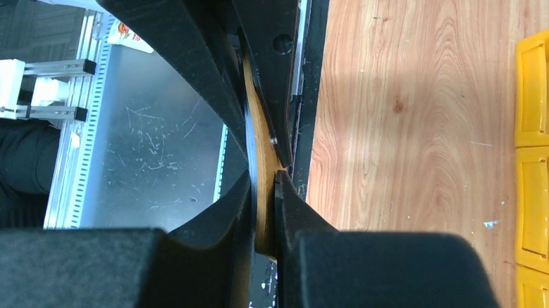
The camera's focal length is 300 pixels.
Input: teleop check: sideways distance from claw to the yellow bin at column 542, row 50?
[A] left 280 millimetres [B] right 280 millimetres
Output: B
Input: How much does the wrist need to advance for the fingertips to be even with the yellow bin at column 542, row 50?
[A] 191 millimetres [B] 410 millimetres [C] 89 millimetres [D] 42 millimetres
Output: A
